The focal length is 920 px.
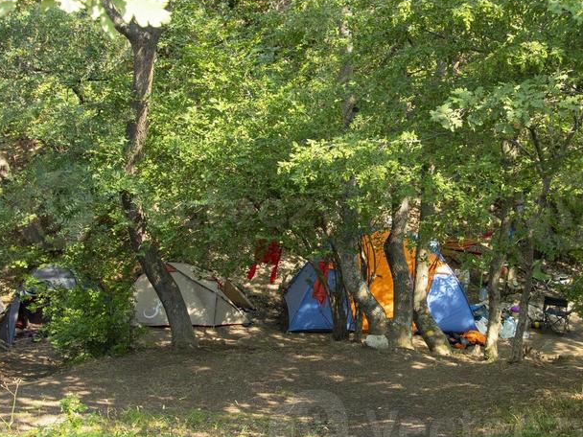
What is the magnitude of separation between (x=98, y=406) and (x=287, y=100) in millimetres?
4836

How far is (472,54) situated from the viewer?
10526mm

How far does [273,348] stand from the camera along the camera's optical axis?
50.9 ft

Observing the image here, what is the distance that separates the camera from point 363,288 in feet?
50.9

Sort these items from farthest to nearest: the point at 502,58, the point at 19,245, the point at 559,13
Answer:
the point at 19,245
the point at 502,58
the point at 559,13

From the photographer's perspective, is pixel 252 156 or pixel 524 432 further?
pixel 252 156

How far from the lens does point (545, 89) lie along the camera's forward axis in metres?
8.39

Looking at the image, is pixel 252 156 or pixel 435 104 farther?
pixel 252 156

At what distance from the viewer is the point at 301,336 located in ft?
61.4

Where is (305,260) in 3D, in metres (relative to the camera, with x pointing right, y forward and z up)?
(0.26, 15.78, -0.72)

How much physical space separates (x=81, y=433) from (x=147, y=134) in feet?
24.5

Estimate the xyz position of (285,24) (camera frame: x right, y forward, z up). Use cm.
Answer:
(-7, 1372, 287)

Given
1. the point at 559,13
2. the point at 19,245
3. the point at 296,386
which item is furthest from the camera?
the point at 19,245

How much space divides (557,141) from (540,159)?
635mm

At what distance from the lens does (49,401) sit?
445 inches

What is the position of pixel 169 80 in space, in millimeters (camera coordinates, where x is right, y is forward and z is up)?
(-1832, 14260, 2101)

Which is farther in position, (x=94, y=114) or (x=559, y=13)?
(x=94, y=114)

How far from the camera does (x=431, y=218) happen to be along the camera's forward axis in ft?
39.8

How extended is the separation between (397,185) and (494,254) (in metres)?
1.63

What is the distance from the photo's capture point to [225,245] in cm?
1447

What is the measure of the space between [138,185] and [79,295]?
3.19 metres

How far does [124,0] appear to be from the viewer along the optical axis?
3117 millimetres

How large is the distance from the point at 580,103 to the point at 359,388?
5.23 metres
